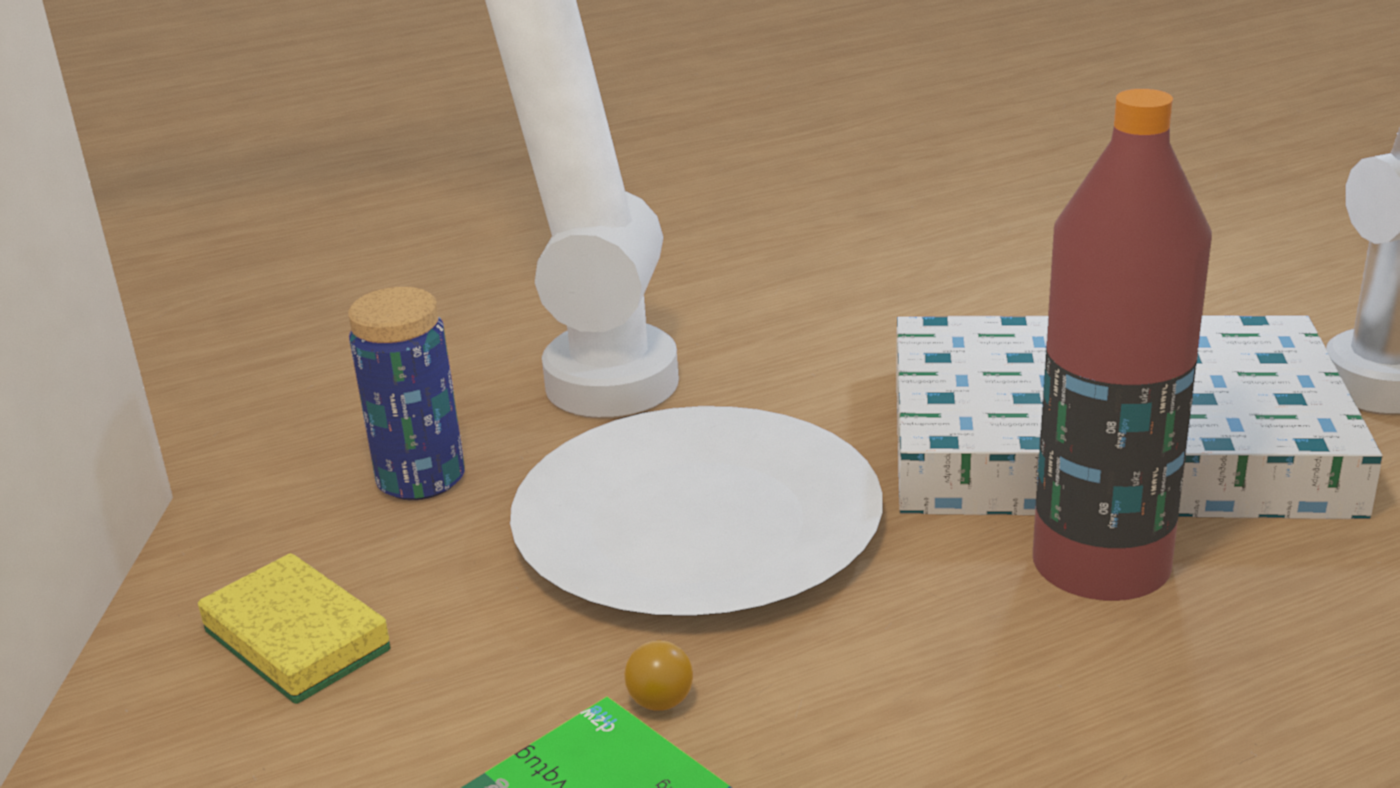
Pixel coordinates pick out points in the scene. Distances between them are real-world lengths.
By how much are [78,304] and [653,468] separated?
15.80 inches

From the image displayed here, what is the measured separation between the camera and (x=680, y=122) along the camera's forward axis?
1767 millimetres

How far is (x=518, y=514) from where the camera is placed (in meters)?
1.053

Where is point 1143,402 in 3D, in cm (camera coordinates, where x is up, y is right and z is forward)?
(-0.5, 25.6, 89.8)

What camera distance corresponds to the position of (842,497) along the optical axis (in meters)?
1.062

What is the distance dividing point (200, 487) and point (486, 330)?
29.6cm

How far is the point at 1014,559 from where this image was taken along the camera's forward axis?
1012 mm

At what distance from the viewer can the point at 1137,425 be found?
35.66 inches

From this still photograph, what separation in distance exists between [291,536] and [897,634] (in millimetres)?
427

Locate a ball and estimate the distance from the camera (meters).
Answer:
[658,675], 0.880 meters

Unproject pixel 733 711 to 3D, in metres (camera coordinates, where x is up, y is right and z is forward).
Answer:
(-0.184, 0.019, 0.899)

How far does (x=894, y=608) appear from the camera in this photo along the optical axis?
3.196 ft

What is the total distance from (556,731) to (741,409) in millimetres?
394

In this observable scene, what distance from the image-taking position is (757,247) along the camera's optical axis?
1.458m

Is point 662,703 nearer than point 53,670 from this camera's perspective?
Yes

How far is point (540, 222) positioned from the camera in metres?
1.537

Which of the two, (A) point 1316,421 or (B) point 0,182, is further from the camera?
(A) point 1316,421

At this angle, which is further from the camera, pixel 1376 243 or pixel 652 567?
pixel 1376 243

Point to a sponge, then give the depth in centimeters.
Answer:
[294,627], 94.9 centimeters
